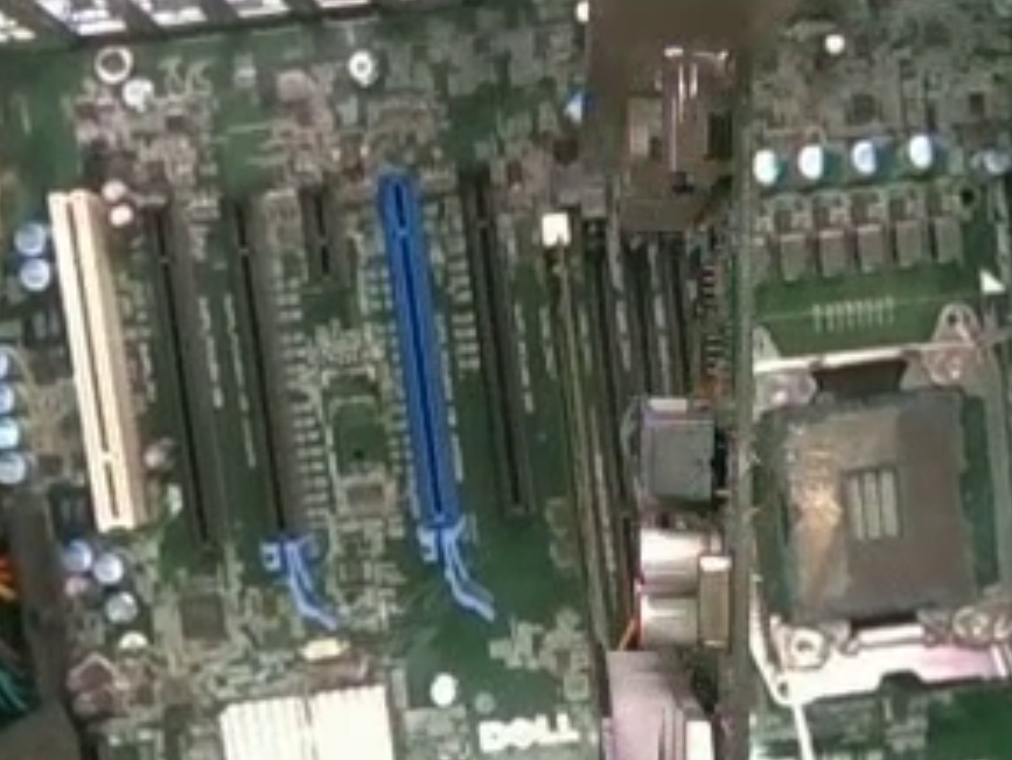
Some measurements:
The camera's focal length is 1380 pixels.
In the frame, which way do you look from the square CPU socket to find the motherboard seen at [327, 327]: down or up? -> up
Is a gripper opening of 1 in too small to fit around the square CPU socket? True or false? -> true
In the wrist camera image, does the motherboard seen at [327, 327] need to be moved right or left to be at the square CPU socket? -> right
